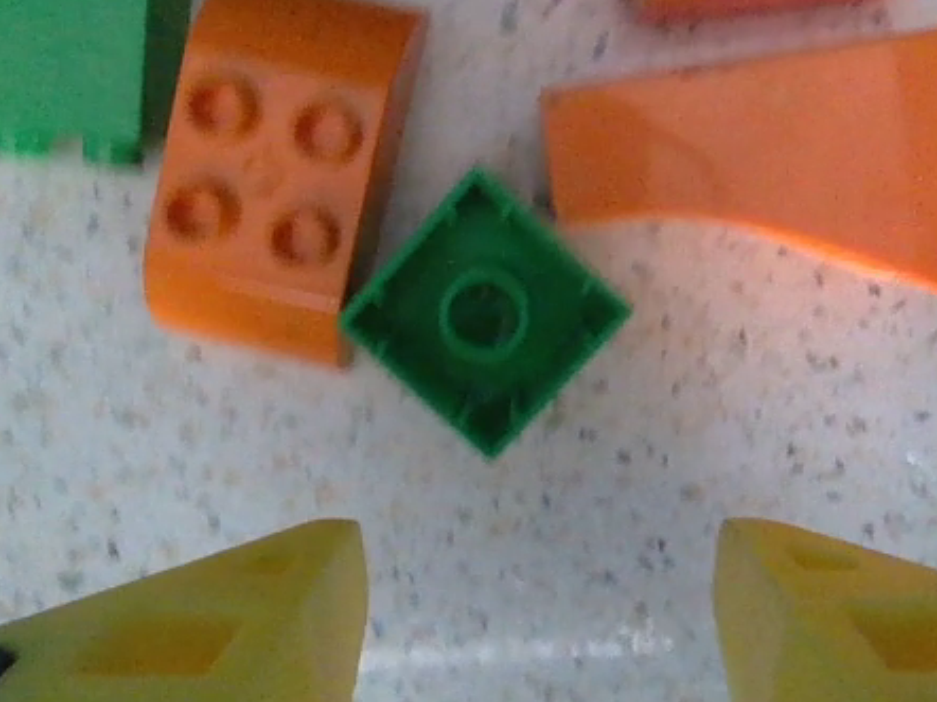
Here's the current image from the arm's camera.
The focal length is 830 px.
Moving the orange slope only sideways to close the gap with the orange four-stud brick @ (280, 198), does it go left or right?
Left.
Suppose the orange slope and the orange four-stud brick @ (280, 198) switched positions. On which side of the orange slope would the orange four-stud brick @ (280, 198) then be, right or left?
Right.
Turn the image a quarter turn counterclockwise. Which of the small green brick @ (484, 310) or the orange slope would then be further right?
The small green brick.
